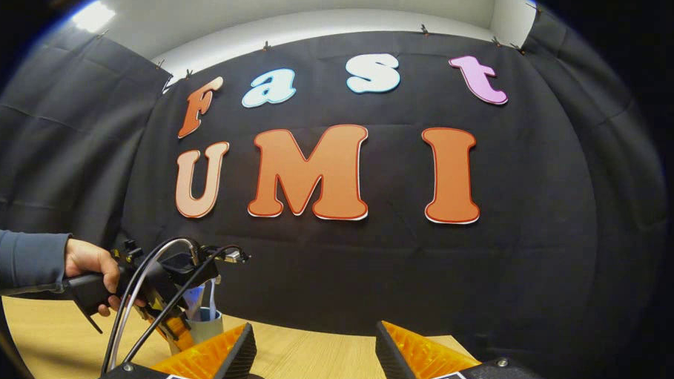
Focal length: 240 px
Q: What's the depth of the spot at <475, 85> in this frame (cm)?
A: It's roughly 56.9 centimeters from the lens.
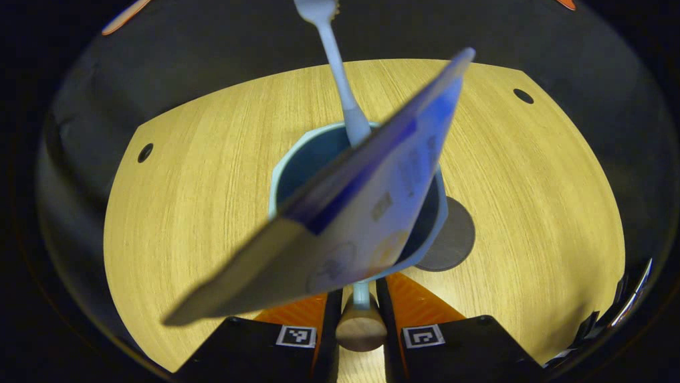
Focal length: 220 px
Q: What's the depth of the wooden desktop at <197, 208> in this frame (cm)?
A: It's roughly 32.9 centimeters from the lens.
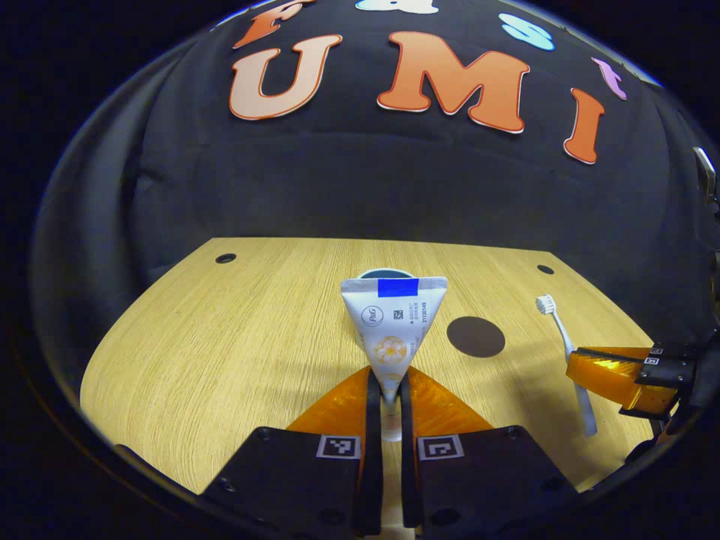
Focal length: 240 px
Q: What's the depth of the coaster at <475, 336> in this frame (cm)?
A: It's roughly 31.6 centimeters from the lens.
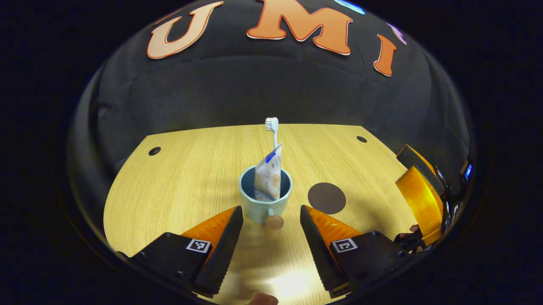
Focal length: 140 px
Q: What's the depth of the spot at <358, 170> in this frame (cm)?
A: It's roughly 34.5 centimeters from the lens.
